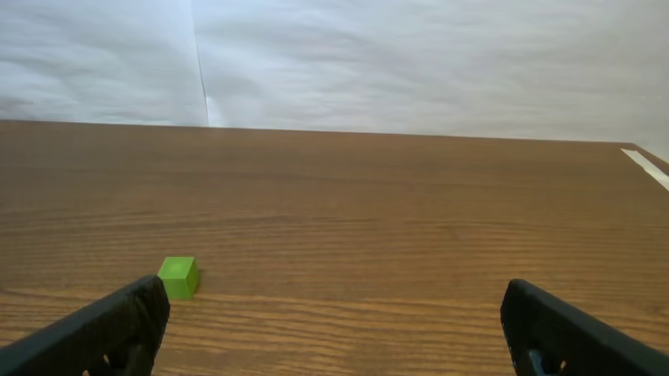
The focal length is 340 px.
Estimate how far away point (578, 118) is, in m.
0.610
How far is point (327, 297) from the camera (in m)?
0.311
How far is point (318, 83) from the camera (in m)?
0.586
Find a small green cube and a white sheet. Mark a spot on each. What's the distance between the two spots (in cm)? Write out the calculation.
Small green cube: at (180, 275), depth ≈ 29.8 cm
White sheet: at (98, 56), depth ≈ 57.0 cm
Gap in the image plane ≈ 39.6 cm
Depth gap = 57.0 - 29.8 = 27.2 cm
Distance = √(gap in the image plane² + depth gap²) = √(39.6² + 27.2²) = 48.0 cm
